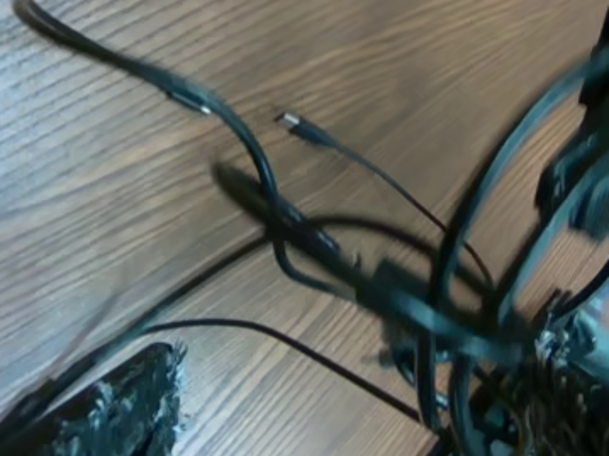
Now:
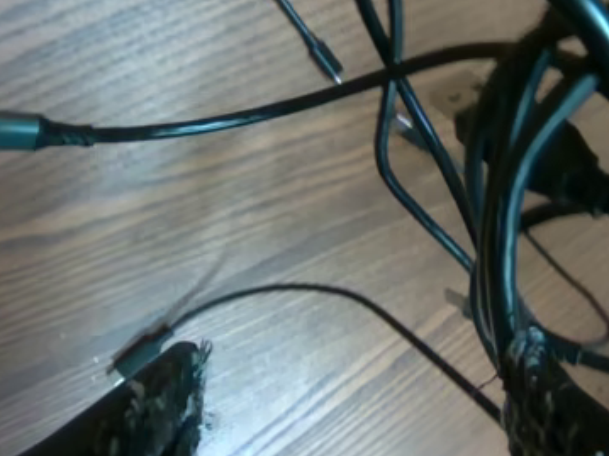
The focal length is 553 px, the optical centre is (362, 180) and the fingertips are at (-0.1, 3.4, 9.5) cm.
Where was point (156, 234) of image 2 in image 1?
[36, 262]
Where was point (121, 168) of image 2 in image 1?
out of view
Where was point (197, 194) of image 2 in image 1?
[74, 215]
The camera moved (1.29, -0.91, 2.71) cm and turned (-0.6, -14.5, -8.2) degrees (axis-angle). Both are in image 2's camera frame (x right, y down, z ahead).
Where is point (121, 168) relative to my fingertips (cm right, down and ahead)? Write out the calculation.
Match in image 1: out of view, so can't triangulate
Depth: about 29.7 cm
Right of the camera: about -13.1 cm
Down from the camera: about -0.7 cm
Offset = (right, down, depth) - fingertips = (-13.1, -0.7, 29.7) - (-0.1, 3.4, 9.5) = (-13.0, -4.1, 20.2) cm
Would the fingertips close on that exact spot? no
